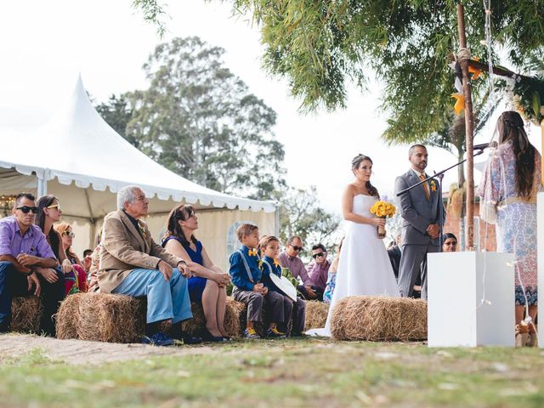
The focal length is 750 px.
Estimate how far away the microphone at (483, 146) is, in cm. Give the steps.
Edges: (472, 149), (498, 143)
Physical size across the view ≈ 22.5 cm
Apparent size = sqrt((498 - 472)^2 + (149 - 143)^2) = 27 px
Distance from the camera = focal length * physical size / apparent size = 750 * 22.5 / 27 = 625.0 cm
